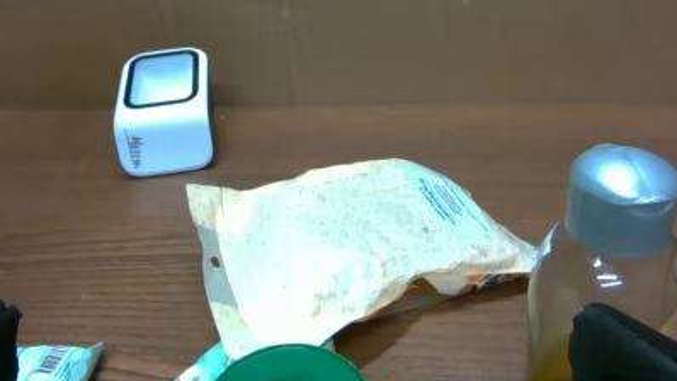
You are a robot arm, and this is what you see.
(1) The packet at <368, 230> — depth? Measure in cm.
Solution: 34.9
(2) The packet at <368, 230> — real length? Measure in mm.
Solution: 189
